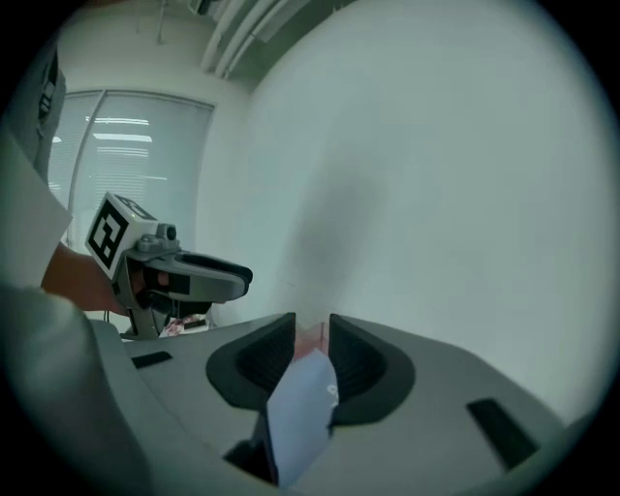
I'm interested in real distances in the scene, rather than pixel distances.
Euclidean distance pixel (196, 156) to pixel (330, 108): 113.4 cm
pixel (196, 156) z-depth: 87.1 cm
pixel (228, 164) depth (from camera): 69.9 cm
pixel (326, 186) range from camera: 37.0 cm
pixel (326, 186) ↔ pixel (276, 294) distance: 39.0 cm
